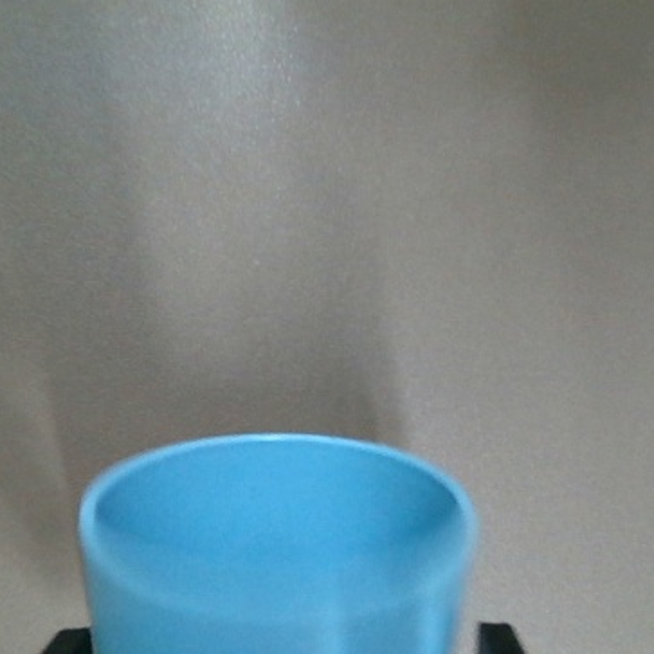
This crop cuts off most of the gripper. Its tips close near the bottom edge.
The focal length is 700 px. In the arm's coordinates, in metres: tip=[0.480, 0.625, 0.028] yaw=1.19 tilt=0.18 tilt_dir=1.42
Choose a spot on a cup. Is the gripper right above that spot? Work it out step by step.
Cup: at (287, 604)
Where the gripper would land: (288, 645)
Gap right in the image: about -0.005 m
Gap up in the image: about 0.030 m
Image right, in the arm's axes = (cos(yaw), sin(yaw)) = (cos(1.19), sin(1.19)) = (0.372, 0.928)
Image up, in the arm's axes = (-sin(yaw), cos(yaw)) = (-0.928, 0.372)
Move = gap right * image right + gap up * image up = -0.005 * (0.372, 0.928) + 0.030 * (-0.928, 0.372) = (-0.030, 0.007) m
Goal = tip + move = (0.480, 0.625) + (-0.030, 0.007) = (0.450, 0.632) m
Distance to move = sqrt((-0.030)^2 + 0.007^2) = 0.031 m
Lined up (within 0.02 m)? 0.031 >= 0.02, so no
